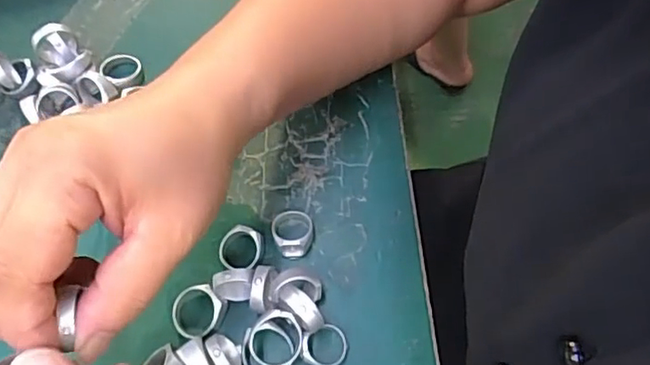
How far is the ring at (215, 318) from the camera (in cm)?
27.6
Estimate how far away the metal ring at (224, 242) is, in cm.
28.9
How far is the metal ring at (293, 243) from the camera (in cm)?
29.1
